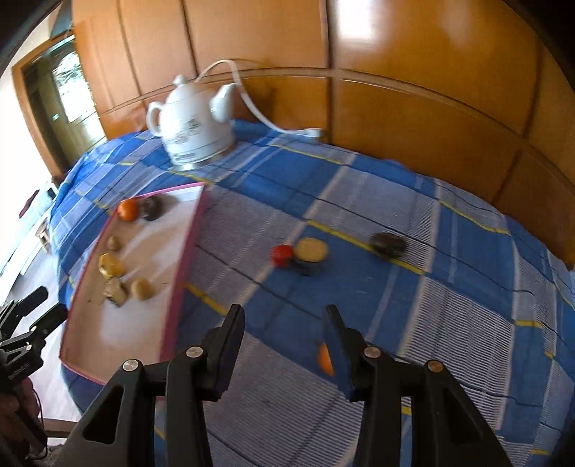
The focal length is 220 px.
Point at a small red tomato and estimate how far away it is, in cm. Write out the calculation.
Position in the image: (282, 253)
Edge pixels: (282, 244), (282, 267)
Span in pixels = 267 - 244 = 23 px
Actual span ~ 2.5 cm
Depth = focal length * actual span / span in pixels = 220 * 2.5 / 23 = 23.9 cm
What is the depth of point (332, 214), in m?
0.29
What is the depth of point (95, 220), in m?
0.33
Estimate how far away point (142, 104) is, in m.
0.62
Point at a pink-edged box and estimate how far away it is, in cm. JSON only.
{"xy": [102, 334], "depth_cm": 20.1}
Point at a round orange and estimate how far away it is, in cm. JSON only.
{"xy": [128, 211], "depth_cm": 30.7}
